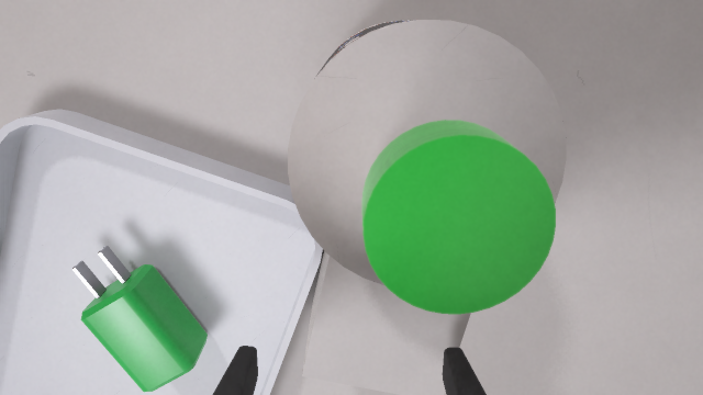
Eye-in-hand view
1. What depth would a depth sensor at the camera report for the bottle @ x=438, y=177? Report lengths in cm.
8.0cm
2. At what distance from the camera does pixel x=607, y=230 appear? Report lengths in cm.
22.1cm
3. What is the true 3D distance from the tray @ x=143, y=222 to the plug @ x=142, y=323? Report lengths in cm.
4.1cm
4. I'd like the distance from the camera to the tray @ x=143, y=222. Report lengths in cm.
21.7cm
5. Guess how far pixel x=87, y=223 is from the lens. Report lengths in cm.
21.7cm
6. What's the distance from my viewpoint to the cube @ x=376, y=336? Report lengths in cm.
17.9cm
